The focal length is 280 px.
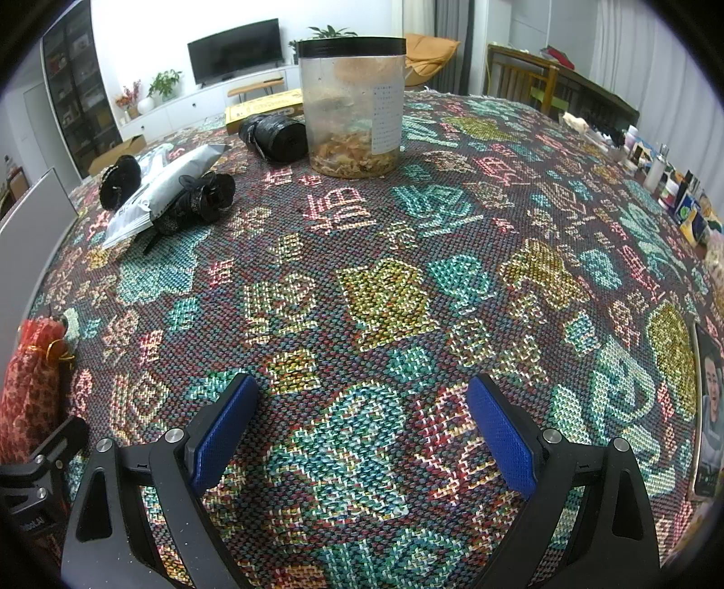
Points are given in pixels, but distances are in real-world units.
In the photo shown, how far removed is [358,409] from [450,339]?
53 mm

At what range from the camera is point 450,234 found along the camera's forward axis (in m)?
0.166

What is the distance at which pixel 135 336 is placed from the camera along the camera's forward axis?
0.129 meters

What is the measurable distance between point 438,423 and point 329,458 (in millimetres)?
45

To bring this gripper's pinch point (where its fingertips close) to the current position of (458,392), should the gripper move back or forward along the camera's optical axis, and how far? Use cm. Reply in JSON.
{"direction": "back", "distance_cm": 2.0}

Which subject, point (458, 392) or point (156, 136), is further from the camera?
point (156, 136)

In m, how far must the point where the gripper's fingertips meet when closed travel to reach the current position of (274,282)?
0.068

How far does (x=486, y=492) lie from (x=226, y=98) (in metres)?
2.872

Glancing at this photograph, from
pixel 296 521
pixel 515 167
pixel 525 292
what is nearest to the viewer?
pixel 296 521

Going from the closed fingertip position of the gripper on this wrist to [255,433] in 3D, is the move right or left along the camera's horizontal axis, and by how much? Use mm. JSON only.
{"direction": "left", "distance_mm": 43}

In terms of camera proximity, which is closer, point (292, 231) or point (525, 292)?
point (525, 292)

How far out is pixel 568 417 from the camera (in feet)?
0.306

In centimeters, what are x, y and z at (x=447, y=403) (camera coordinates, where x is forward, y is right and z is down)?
(10.7, 3.7, 4.3)

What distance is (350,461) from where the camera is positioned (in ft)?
0.309

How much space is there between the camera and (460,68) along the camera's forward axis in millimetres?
1579

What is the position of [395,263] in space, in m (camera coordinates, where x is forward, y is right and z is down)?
(0.153, 0.020, -0.021)

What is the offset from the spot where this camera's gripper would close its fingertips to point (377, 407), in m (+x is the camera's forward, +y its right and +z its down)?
(-0.022, 0.007, 0.007)

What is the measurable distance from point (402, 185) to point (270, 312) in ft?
0.457

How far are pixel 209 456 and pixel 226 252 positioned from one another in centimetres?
13.3

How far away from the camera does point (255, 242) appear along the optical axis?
0.554ft

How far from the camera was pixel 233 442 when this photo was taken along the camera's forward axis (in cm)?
8.2

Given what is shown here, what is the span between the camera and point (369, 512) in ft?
0.267

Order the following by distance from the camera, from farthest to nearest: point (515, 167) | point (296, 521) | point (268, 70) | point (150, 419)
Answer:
point (268, 70) → point (515, 167) → point (150, 419) → point (296, 521)

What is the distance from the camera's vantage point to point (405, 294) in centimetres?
14.0

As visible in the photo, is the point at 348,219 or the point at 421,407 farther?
the point at 348,219

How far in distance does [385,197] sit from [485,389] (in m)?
0.145

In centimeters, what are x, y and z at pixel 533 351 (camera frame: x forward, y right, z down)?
(11.4, 8.4, 2.4)
